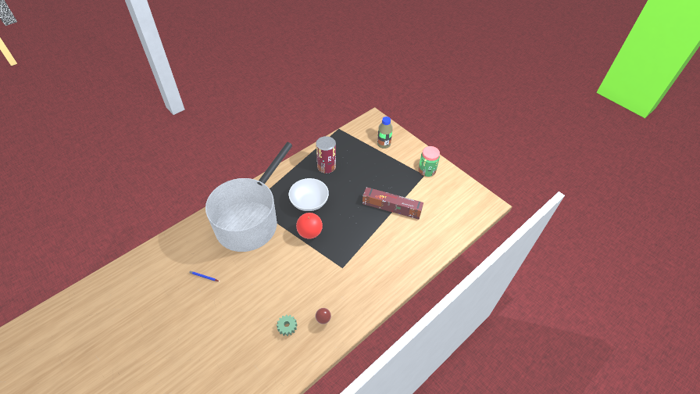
Question: quick q: point 389,205 under 2 m from the cam?
Answer: Yes.

Question: Going by depth from the camera, is the bowl at 308,194 the nearer one relative to the gear at 287,329?
Answer: No.

Question: Estimate depth: the box at 392,202. [meters]
Answer: 1.43 m.

Question: Can you tell how far point 319,198 is from the camera in meters?
Answer: 1.48 m.

Question: please estimate depth for the ball at 323,316
[meters]
Answer: 1.19 m.

